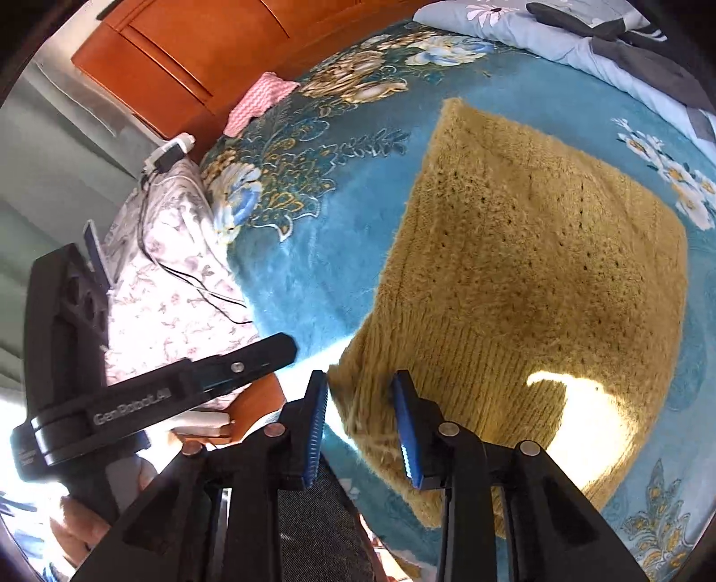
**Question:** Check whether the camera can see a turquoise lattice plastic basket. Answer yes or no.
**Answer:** No

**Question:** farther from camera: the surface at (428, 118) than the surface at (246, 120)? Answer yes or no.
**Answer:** No

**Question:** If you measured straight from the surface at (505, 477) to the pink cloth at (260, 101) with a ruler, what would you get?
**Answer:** 74.7 centimetres

